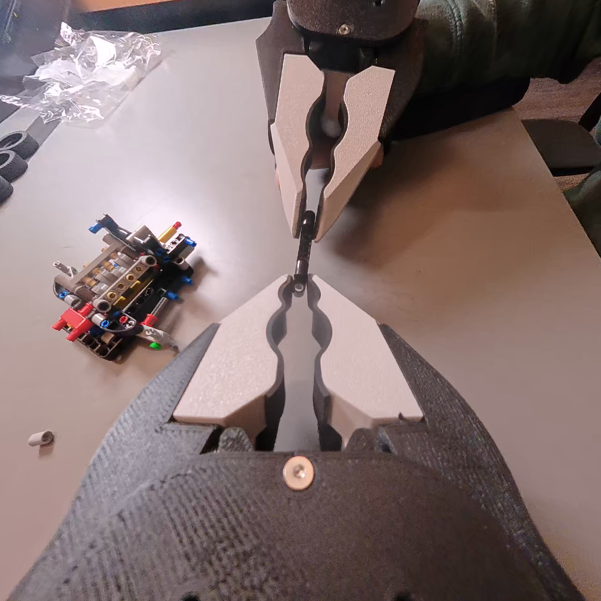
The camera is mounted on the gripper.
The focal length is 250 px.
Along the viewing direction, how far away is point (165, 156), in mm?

Approx. 291 mm.

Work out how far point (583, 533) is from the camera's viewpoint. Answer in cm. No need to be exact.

Approx. 12 cm.

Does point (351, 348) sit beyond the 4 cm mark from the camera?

Yes.

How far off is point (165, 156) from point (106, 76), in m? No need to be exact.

Approx. 0.22 m.

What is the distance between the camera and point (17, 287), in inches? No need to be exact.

Approx. 9 in.

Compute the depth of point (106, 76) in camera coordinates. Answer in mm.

Approx. 368 mm.

